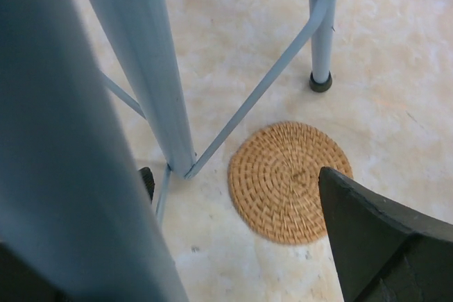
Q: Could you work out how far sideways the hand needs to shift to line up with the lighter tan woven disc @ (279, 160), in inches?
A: 1.4 inches to the right
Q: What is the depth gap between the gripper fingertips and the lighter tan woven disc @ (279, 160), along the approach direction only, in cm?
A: 6.0 centimeters
